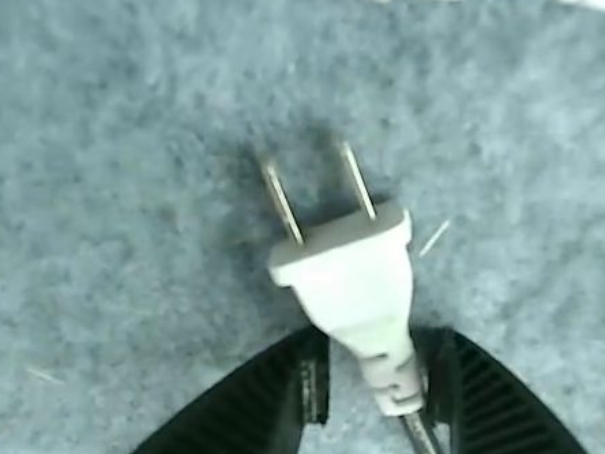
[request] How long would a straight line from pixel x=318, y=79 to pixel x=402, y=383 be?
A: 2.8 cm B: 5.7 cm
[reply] B
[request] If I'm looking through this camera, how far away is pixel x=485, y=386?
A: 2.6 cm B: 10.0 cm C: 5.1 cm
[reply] B
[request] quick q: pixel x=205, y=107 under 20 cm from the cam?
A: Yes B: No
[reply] A
